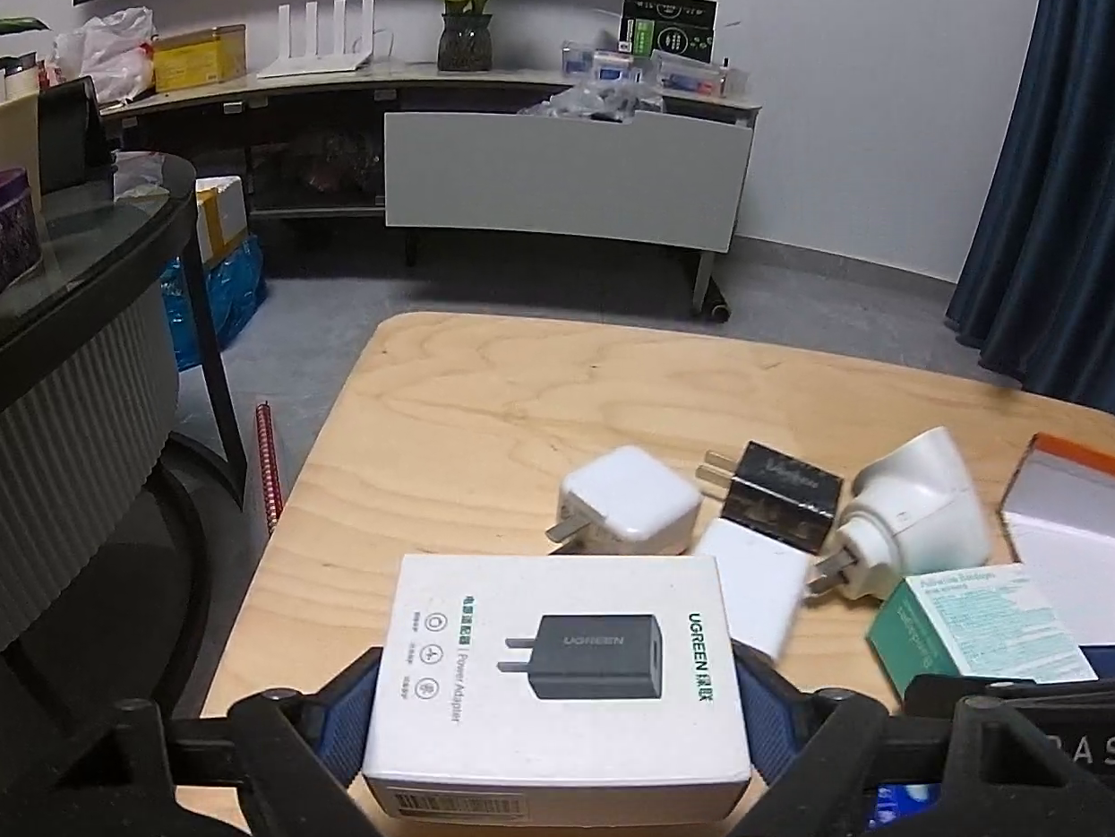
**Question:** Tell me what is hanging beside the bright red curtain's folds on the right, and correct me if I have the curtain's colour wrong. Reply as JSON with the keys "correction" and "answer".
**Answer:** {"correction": "The curtain on the right is dark blue, not bright red.", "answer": "Nothing is seen hanging beside it; there is just a plain pale wall to its left."}

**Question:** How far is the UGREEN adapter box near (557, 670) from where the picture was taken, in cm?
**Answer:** 13.0 cm

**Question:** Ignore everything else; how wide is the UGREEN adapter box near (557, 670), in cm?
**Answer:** 7.2 cm

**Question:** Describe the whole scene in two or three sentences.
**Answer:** A gripper holds a white box with a picture of a power adapter on it, above a light wooden table scattered with plugs, chargers and small boxes. Behind the table is a grey floor with a long curved desk along the wall, holding a white router and various containers. A dark round table stands on the left and a dark blue curtain hangs on the right.

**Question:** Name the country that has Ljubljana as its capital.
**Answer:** Ljubljana is the capital of Slovenia.

